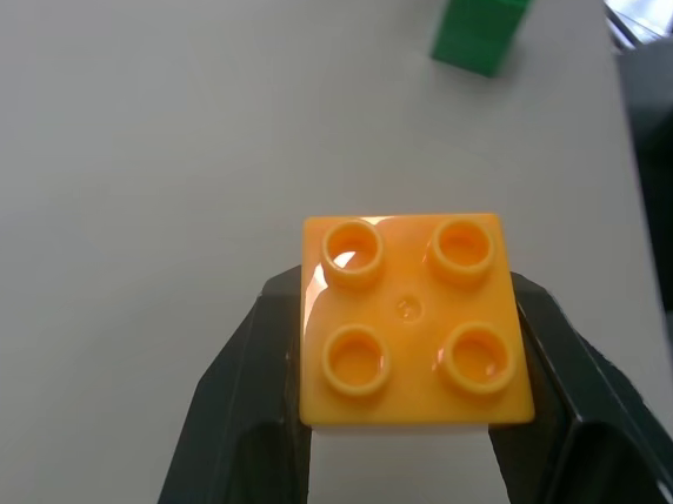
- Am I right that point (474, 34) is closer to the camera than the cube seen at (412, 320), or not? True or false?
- False.
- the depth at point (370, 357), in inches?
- Approx. 2.7 inches.
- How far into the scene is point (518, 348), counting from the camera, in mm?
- Approx. 69 millimeters.
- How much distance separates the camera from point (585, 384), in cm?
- Approx. 6.2 centimeters.
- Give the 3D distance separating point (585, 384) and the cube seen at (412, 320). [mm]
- Approx. 25 millimeters.
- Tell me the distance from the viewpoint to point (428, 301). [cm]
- Approx. 7.2 centimeters.
